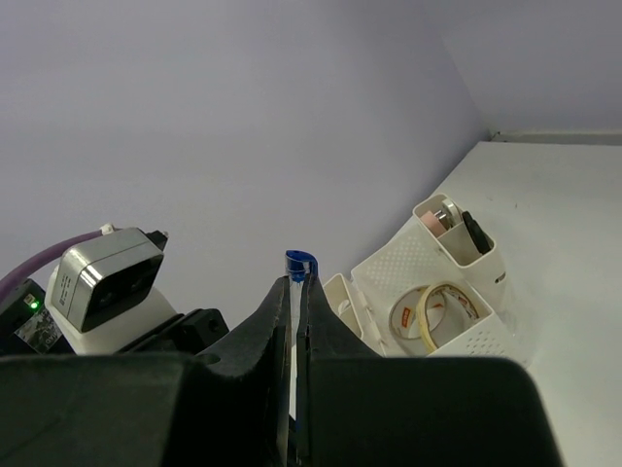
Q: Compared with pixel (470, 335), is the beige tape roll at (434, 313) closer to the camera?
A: Nope.
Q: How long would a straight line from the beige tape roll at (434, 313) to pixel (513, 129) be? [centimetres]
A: 43.5 centimetres.
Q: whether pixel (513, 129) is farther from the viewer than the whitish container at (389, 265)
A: Yep.
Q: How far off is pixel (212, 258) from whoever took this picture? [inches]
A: 24.4 inches.
